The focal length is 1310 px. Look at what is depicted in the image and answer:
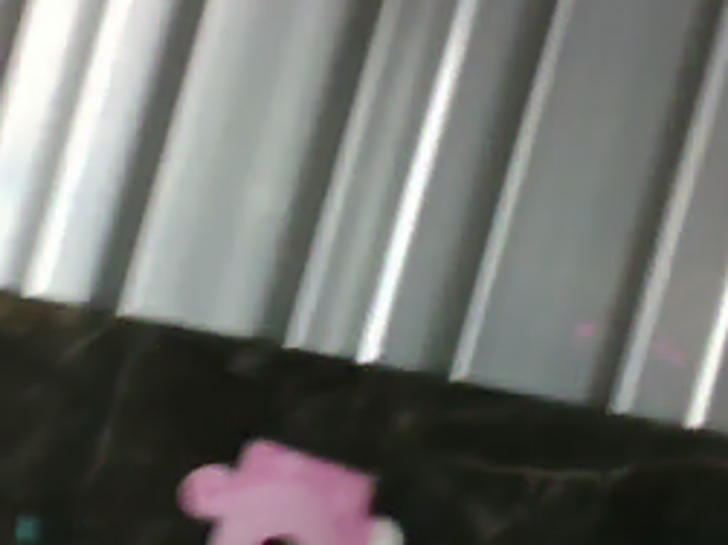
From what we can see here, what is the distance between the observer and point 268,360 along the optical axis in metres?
0.306

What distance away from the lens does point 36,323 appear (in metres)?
0.300

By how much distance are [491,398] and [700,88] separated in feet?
0.296

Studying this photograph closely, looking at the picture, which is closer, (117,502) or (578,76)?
(117,502)

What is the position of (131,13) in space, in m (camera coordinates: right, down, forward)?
(-0.055, -0.061, 0.308)

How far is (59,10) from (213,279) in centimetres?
7.3

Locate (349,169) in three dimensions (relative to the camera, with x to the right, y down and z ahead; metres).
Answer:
(-0.004, -0.024, 0.313)

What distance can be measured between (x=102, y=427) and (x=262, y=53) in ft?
0.315

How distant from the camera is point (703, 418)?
321mm

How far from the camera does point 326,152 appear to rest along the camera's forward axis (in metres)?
0.313

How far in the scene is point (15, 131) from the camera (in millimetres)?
303

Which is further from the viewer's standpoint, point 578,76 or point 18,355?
point 578,76

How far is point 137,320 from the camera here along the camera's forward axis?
303mm

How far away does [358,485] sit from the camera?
12.10 inches

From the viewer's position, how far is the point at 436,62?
1.040 ft

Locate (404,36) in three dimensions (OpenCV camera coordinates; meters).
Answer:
(0.009, -0.056, 0.316)

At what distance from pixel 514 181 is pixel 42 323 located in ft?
0.384

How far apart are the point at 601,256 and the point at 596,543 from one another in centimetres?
6.8

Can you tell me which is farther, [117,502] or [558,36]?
[558,36]

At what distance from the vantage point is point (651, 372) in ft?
1.049
